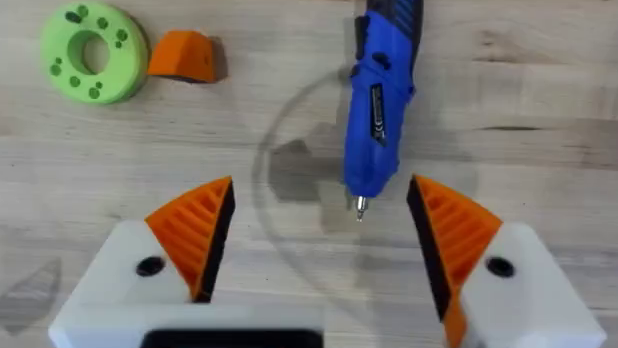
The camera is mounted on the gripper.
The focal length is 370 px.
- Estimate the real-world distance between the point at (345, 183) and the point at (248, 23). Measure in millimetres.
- My estimate is 171 mm.
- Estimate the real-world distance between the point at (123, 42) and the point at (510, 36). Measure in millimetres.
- My estimate is 337 mm.
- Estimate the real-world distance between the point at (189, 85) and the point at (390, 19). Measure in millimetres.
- My estimate is 188 mm.
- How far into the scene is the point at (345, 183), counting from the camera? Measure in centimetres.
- 34.9 cm from the camera.
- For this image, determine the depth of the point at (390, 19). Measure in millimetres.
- It's about 286 mm away.
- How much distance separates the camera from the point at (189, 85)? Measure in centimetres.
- The point at (189, 85) sits about 34.1 cm away.
